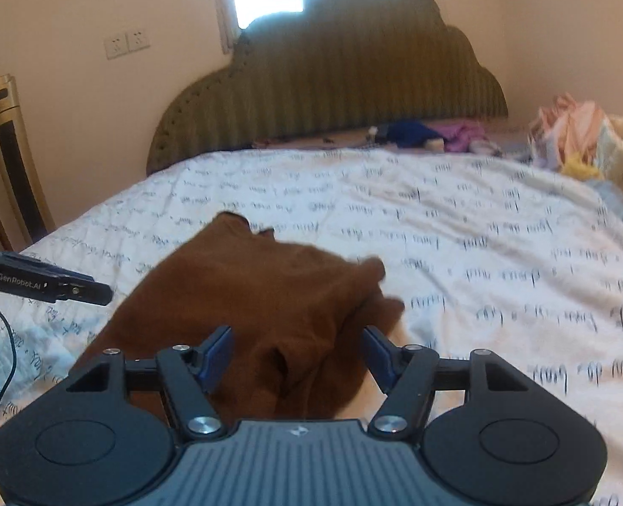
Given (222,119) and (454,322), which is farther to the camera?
(222,119)

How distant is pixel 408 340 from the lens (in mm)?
239

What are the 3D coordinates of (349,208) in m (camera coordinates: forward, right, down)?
(0.471, 0.057, -0.066)

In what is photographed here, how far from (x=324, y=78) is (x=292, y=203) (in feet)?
2.98

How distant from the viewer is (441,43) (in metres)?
1.30

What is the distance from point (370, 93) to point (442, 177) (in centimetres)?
94.5

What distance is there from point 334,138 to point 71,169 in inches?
39.68

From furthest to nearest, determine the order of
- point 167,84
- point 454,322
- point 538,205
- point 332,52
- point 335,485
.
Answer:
point 332,52
point 167,84
point 538,205
point 454,322
point 335,485

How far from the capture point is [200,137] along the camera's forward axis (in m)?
1.06

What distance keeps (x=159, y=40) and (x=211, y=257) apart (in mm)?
1071

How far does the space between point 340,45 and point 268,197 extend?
982 mm

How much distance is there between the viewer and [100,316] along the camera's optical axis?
0.30 metres

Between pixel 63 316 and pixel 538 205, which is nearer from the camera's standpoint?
pixel 63 316

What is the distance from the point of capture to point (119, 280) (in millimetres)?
354

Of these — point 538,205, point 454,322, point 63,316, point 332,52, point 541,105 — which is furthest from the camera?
point 541,105

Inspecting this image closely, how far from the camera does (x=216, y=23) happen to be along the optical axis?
0.94 m

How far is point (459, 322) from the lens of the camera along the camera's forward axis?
249mm

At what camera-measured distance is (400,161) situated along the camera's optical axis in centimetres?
58.6

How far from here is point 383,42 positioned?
1182 mm

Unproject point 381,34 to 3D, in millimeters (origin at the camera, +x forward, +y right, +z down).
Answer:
(1161, 326, -987)

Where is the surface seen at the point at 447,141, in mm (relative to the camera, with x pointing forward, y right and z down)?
(953, 458, -376)

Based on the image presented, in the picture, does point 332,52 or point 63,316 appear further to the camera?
point 332,52

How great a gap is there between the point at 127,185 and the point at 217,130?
0.40m
